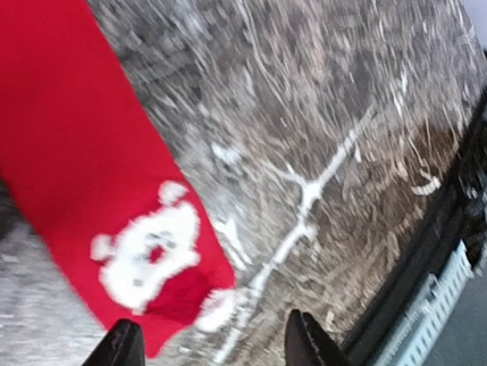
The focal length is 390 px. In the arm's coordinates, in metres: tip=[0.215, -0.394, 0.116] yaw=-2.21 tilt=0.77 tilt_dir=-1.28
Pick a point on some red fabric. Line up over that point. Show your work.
Red fabric: pixel (70, 139)
Spot straight below the gripper: (110, 270)
Offset right in the picture: about -0.017 m
Offset up in the picture: about 0.062 m
Picture right, in the arm's axes = (cos(yaw), sin(yaw)) = (cos(-2.21), sin(-2.21)) = (-0.597, -0.803)
Picture up, in the arm's axes = (-sin(yaw), cos(yaw)) = (0.803, -0.597)
Move = offset right * picture right + offset up * picture up = -0.017 * (-0.597, -0.803) + 0.062 * (0.803, -0.597) = (0.060, -0.023) m
New position = tip + move = (0.215, -0.394) + (0.060, -0.023) = (0.275, -0.417) m
Length of the move = sqrt(0.060^2 + (-0.023)^2) = 0.064 m
Lined up before moving (within 0.02 m)? 0.064 >= 0.02, so no
